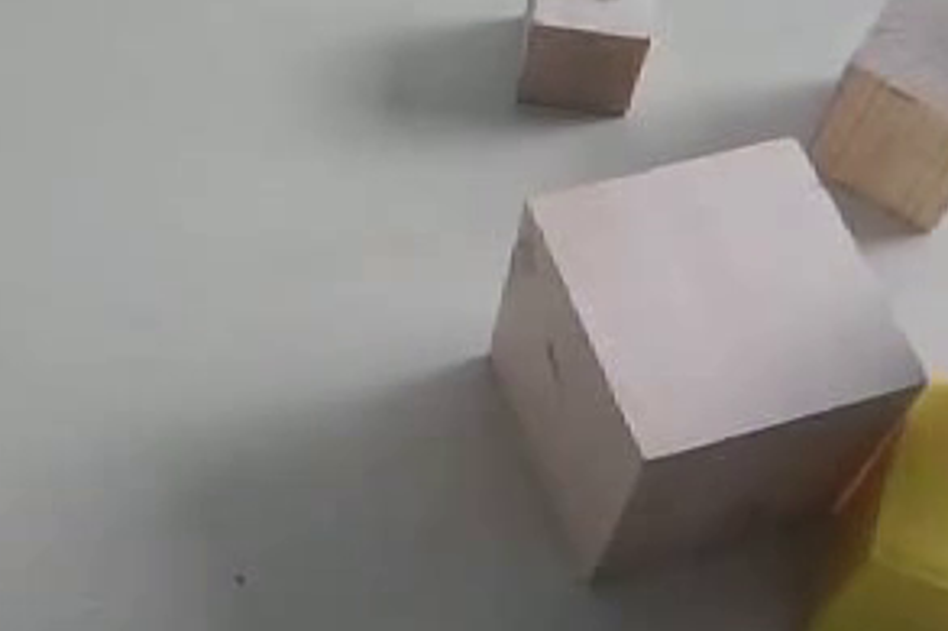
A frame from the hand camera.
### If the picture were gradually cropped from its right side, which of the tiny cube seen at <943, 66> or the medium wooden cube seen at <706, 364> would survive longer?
The medium wooden cube

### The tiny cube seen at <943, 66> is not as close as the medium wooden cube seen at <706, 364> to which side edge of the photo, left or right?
Left

